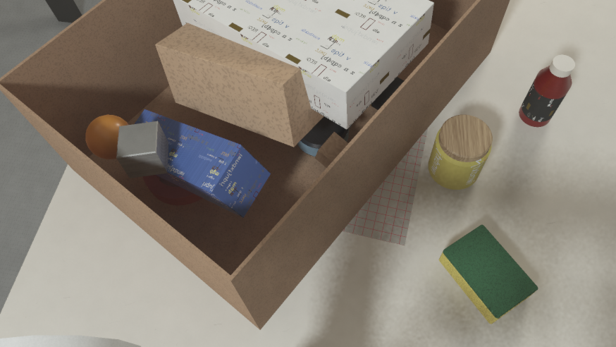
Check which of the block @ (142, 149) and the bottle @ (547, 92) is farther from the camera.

bottle

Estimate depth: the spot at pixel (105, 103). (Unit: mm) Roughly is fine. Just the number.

808

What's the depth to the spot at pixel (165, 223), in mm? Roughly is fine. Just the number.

543

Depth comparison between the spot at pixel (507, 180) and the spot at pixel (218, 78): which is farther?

spot at pixel (507, 180)

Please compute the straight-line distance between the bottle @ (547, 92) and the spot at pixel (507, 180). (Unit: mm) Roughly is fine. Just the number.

139

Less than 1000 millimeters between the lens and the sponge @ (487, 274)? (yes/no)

yes

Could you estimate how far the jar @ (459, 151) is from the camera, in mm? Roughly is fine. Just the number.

708

